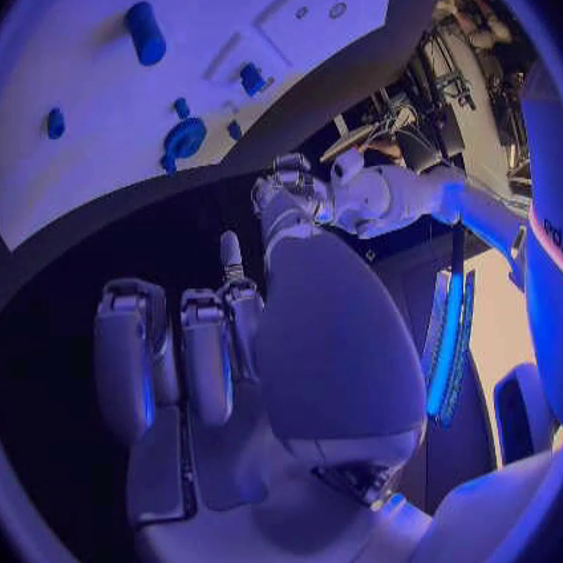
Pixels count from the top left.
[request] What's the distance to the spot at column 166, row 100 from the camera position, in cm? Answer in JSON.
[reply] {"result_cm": 12.2}
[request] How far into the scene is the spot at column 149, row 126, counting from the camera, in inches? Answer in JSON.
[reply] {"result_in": 5.3}
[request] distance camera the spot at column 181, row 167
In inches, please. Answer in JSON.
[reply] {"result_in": 10.3}
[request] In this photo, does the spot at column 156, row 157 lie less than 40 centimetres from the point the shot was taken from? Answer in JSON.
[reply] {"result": true}
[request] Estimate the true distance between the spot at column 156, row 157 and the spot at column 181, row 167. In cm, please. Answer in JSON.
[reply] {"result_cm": 7.8}
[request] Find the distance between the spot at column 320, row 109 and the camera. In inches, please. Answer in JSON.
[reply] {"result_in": 15.4}
